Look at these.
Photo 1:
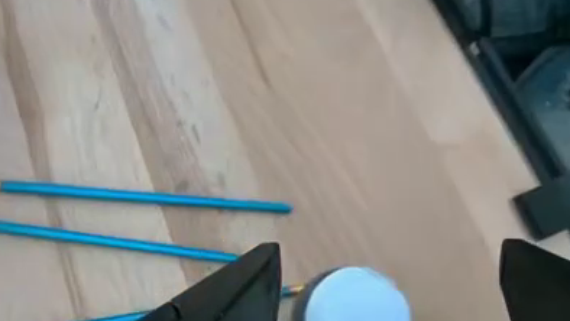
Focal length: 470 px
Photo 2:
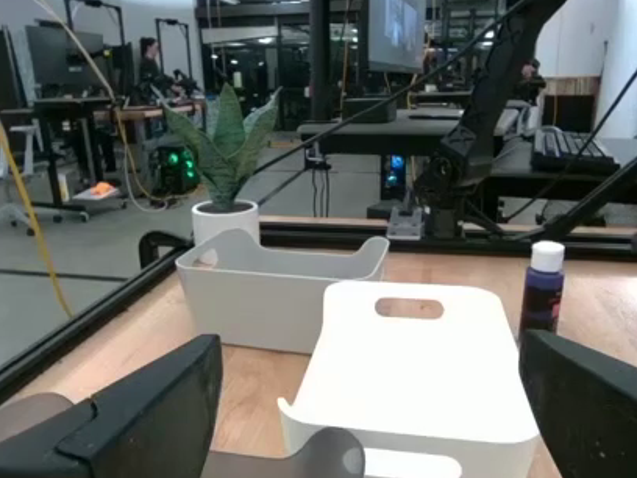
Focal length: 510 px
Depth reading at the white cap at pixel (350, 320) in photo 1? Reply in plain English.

I'd estimate 4.6 in.

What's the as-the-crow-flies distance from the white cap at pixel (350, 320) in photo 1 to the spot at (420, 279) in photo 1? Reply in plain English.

About 4.4 in.

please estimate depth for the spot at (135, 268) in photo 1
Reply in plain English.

Estimated at 8.6 in.

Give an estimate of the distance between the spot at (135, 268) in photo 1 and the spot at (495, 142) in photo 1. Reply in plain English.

The distance is about 7.6 in.

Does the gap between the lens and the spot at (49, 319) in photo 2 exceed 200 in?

no

